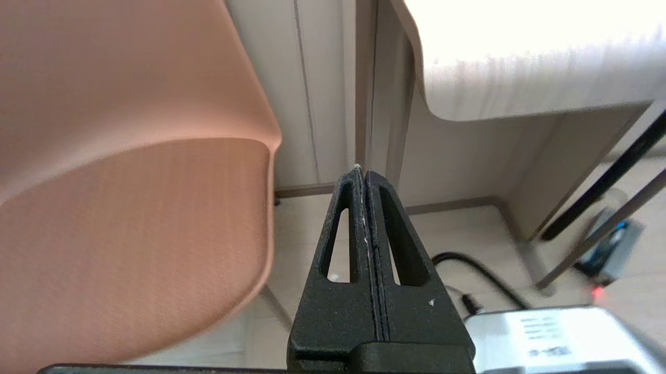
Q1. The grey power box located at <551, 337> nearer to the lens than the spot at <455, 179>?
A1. yes

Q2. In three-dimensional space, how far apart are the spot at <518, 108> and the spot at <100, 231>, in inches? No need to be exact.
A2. about 23 inches

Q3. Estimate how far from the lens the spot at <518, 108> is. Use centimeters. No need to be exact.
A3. about 31 centimeters

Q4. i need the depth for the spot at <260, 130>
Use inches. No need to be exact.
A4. about 28 inches

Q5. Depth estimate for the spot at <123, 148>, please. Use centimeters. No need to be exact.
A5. about 65 centimeters

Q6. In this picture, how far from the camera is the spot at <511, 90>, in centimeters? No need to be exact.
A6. about 29 centimeters

